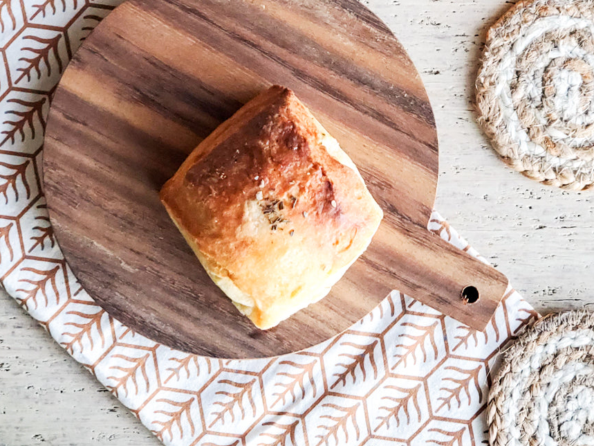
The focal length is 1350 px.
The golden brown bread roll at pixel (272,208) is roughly 3.3 inches across.
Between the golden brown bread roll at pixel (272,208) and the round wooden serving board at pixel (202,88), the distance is 3.0 inches.
